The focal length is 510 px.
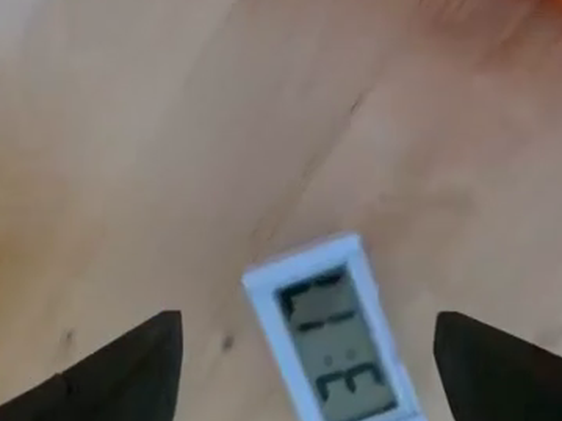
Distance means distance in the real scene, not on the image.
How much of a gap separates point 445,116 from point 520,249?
1.82 inches

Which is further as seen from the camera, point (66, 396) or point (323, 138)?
point (323, 138)

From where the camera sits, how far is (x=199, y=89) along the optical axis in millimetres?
149

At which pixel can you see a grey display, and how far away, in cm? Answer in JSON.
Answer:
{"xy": [334, 346], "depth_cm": 14.7}

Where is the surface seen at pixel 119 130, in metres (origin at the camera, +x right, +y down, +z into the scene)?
(-0.048, -0.024, 0.150)

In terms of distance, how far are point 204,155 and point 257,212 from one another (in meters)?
0.023

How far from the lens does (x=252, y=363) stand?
0.158 m

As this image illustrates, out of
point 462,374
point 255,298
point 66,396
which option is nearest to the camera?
point 66,396

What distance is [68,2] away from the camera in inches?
5.76

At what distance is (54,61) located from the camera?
0.486ft

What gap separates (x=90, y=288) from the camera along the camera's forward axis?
155mm

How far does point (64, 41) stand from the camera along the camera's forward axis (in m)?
0.147

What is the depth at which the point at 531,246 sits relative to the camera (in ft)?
0.506

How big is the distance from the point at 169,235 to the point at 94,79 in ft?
0.167

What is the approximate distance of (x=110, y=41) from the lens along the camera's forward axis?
0.484 ft

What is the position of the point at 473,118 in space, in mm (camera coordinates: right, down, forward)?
(55, -26, 150)

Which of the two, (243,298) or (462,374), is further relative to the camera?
(243,298)

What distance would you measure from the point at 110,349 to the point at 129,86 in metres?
0.090
